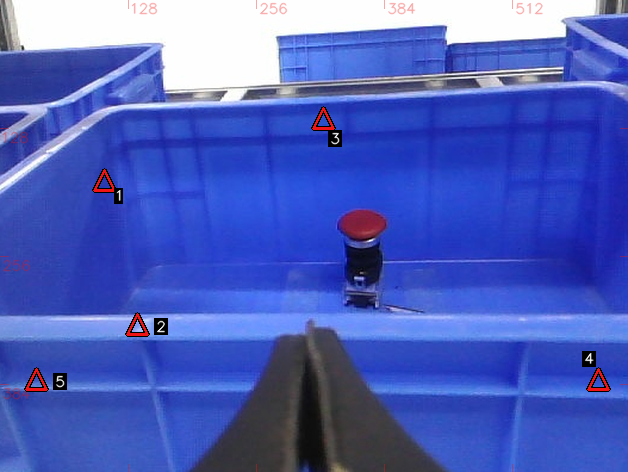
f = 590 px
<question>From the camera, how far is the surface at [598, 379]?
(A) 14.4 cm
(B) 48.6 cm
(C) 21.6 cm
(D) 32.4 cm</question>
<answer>(C)</answer>
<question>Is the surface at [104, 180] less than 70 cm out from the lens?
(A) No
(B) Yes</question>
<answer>(B)</answer>
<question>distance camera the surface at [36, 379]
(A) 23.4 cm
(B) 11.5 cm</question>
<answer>(A)</answer>
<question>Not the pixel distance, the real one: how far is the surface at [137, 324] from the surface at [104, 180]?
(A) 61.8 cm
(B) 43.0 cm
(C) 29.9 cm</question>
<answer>(C)</answer>
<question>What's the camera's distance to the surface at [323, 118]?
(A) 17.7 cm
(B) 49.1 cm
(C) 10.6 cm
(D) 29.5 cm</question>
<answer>(B)</answer>
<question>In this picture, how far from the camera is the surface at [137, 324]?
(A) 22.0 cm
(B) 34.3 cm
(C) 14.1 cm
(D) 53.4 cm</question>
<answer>(A)</answer>
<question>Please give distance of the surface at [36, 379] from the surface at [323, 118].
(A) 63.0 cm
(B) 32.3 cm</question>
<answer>(B)</answer>
